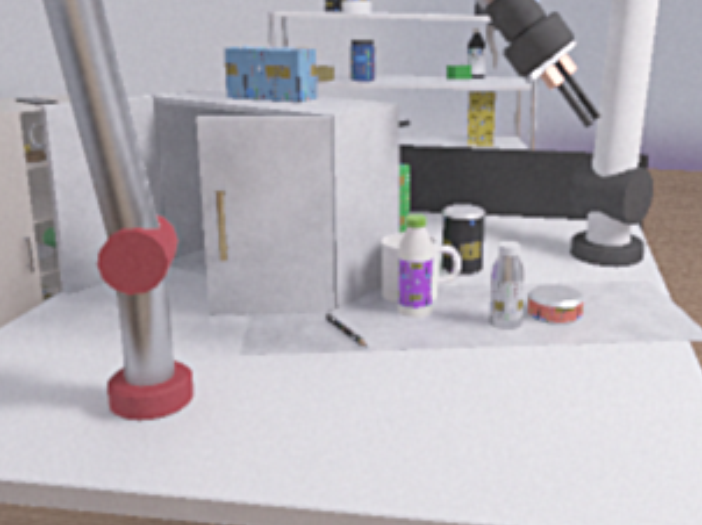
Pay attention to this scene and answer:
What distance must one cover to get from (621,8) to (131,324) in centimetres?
94.7

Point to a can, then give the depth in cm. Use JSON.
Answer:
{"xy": [556, 305], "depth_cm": 113.2}

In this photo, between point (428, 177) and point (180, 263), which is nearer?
point (180, 263)

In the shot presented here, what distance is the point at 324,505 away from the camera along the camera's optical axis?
0.762 metres

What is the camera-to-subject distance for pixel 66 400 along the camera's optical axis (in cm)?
97.7

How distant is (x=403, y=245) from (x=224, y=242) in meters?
0.256

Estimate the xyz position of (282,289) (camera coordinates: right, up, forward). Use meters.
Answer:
(-0.100, -0.038, 1.198)

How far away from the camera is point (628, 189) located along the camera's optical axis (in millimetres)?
1330

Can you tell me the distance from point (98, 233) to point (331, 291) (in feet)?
1.326

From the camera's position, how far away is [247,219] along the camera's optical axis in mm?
1161

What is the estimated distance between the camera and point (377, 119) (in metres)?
1.216

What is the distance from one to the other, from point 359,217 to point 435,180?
54.4 centimetres

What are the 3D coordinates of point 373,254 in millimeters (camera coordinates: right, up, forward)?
(38, 15, 1275)

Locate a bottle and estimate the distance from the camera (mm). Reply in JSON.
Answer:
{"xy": [507, 289], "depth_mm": 1111}

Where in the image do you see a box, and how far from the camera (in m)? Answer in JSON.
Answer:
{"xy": [270, 73], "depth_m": 1.262}

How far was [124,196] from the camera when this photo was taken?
858 millimetres

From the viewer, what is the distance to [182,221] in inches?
56.71

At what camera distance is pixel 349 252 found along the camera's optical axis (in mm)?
1222
